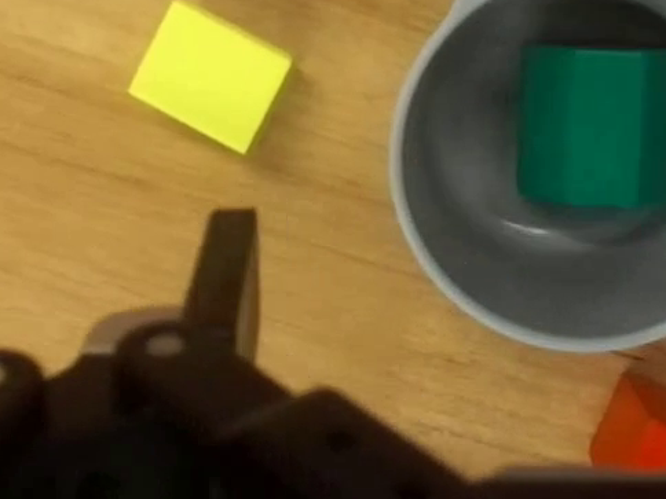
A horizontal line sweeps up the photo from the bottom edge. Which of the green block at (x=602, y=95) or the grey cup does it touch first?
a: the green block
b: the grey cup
b: the grey cup
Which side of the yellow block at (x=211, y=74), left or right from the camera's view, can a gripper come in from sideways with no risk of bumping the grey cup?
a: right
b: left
b: left
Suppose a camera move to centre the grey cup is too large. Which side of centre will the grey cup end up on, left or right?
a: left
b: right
a: left
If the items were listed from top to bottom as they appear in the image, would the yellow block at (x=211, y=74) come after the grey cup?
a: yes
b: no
b: no
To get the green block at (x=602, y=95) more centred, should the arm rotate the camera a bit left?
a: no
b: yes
a: no
